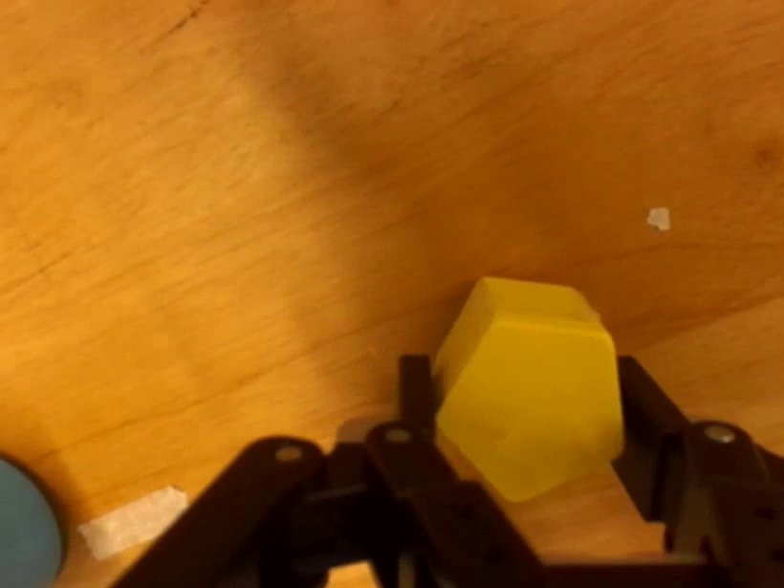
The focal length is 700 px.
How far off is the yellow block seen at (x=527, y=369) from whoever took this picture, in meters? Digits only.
0.142
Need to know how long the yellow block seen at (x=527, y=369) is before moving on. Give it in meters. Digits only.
0.050
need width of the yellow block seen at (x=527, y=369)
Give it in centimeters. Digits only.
3.5
